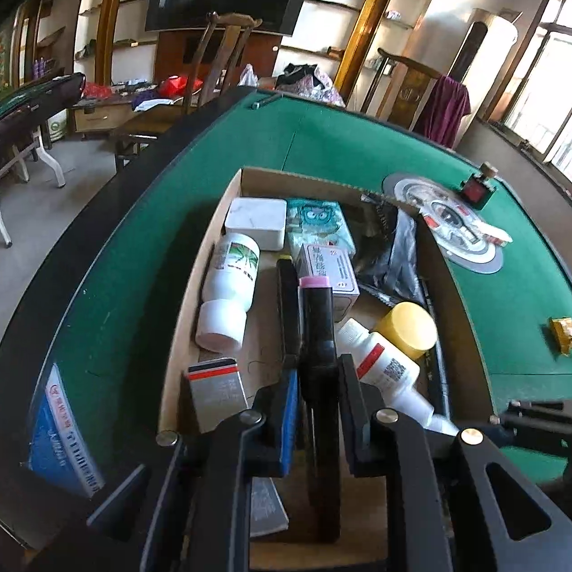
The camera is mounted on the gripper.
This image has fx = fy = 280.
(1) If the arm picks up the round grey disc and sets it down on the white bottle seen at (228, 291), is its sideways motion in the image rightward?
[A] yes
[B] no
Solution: B
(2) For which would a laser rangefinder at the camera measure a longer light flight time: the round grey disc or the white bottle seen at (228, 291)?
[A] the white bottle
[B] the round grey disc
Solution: B
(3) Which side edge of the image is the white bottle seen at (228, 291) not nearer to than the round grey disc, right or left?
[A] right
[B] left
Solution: A
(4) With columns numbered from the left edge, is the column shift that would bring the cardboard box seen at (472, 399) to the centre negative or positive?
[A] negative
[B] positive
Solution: A
